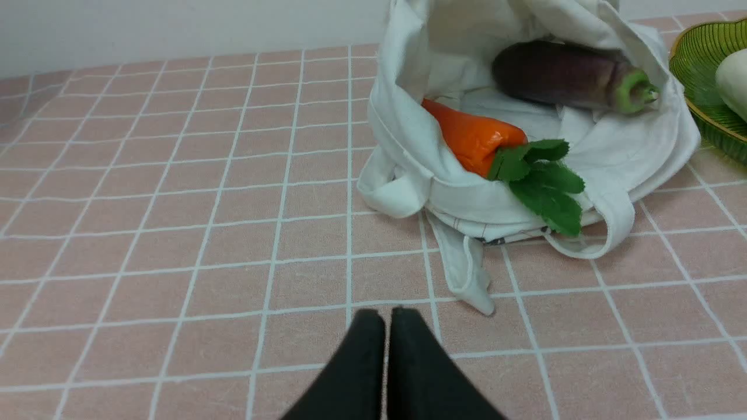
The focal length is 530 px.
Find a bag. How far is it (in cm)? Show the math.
Location: (612, 151)
Edges: (368, 157), (690, 157)
Size in pixels = 690 - 368 = 322 px
Real size ≈ 20.2 cm
Depth = focal length * real size / size in pixels = 530 * 20.2 / 322 = 33.2 cm
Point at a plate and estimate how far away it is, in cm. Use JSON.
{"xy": [695, 53], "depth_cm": 42.9}
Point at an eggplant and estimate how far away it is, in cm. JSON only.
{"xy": [554, 73], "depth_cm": 38.7}
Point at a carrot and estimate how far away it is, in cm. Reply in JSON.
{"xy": [473, 137], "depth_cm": 31.2}
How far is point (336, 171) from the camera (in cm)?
39.0
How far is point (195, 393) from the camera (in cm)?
26.2
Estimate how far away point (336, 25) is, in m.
0.534
